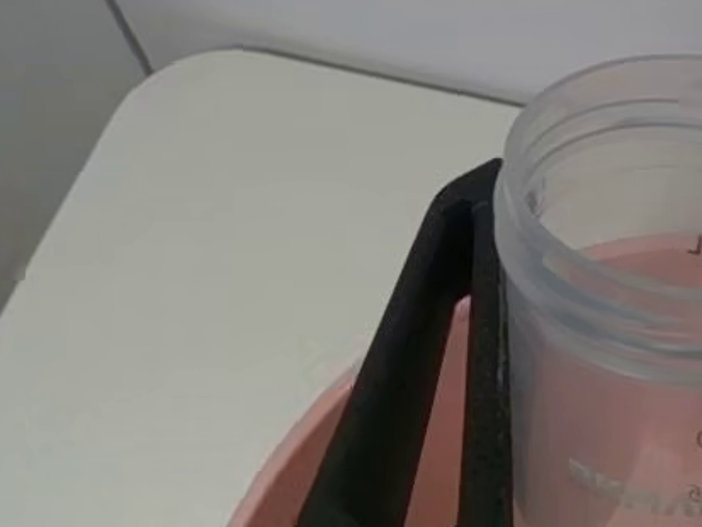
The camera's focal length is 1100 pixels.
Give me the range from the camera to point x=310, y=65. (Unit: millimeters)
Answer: 299 millimeters or so.
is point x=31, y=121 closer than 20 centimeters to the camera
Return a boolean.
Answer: false
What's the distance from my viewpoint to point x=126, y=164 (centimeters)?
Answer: It's roughly 29.6 centimeters from the lens.
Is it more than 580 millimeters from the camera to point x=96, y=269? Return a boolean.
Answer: false
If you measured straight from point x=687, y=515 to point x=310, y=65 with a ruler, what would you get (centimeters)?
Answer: Close to 21.8 centimeters.
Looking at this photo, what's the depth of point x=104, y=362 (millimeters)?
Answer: Maybe 271 millimeters.
